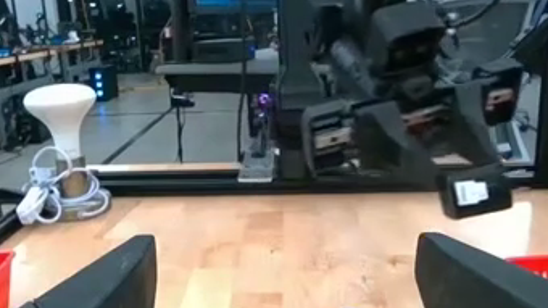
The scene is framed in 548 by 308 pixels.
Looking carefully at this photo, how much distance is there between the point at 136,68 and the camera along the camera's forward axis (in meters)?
5.514

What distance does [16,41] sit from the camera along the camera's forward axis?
4762 mm

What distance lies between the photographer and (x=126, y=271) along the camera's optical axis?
85mm

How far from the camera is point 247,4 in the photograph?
1277 mm

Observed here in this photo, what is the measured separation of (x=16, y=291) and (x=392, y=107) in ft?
1.317

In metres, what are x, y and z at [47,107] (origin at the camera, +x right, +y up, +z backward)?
(-0.289, 0.060, -0.645)

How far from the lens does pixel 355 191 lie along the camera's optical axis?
2.516 feet

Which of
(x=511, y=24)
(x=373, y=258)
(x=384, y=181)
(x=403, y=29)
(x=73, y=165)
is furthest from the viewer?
(x=511, y=24)

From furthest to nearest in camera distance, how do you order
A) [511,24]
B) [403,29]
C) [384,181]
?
[511,24] > [384,181] > [403,29]

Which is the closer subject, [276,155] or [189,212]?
[189,212]

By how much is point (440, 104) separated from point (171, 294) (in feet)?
0.984

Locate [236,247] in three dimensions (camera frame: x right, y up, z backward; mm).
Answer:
(-45, -107, -595)

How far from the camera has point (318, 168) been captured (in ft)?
1.514

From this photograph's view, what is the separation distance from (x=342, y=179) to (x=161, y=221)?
10.42 inches

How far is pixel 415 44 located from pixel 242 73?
71.9 centimetres

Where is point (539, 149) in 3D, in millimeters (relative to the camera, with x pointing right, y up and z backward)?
(369, 7, -755)

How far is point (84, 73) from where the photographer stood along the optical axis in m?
5.366

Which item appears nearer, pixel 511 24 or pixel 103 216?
pixel 103 216

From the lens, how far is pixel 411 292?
1.624ft

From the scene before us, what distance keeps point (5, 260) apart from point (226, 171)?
0.400 m

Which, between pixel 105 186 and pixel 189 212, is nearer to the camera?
pixel 189 212

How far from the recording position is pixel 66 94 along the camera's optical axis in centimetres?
66.9
